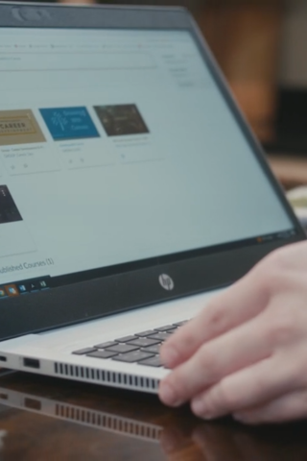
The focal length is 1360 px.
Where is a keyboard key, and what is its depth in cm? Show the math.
Pixel: (133, 356)
Endpoints: (113, 359), (153, 354)
Span in the image = sqrt((153 - 113)^2 + (359 - 354)^2) = 40 px
Physical span ≈ 2.5 cm
Depth = focal length * physical span / span in the image = 1360 * 2.5 / 40 = 85.0 cm
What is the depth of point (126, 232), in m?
1.06
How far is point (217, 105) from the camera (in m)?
1.22
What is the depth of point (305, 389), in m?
0.77
